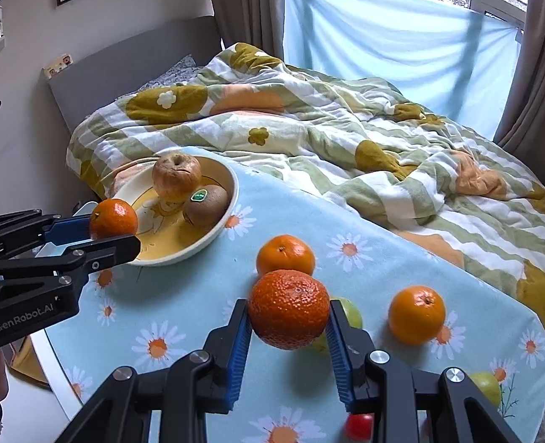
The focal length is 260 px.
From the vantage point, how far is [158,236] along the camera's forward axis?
318 mm

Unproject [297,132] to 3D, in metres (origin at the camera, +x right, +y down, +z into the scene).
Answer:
(0.072, -0.264, 0.735)

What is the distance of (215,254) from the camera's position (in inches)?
11.82

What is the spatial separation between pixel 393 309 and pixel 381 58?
1411mm

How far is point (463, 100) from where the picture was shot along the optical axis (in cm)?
96.7

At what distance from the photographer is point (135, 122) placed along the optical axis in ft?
2.79

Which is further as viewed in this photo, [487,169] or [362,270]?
[487,169]

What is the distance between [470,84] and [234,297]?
1447 mm

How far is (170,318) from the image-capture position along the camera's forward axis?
24.9cm

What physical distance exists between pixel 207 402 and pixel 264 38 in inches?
64.83

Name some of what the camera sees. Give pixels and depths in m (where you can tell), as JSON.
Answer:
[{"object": "green fruit", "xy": [350, 313]}, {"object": "grey headboard", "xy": [134, 56], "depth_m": 1.008}]

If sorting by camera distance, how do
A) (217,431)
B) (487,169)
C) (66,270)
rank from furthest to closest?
1. (487,169)
2. (217,431)
3. (66,270)

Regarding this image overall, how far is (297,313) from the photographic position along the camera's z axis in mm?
96

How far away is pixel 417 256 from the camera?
0.28m

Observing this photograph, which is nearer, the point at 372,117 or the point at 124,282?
the point at 124,282

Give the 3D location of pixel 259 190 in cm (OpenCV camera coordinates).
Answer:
(-1.9, -4.5, 37.0)

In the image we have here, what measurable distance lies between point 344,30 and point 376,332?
4.977 ft

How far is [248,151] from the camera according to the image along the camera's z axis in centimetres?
76.8
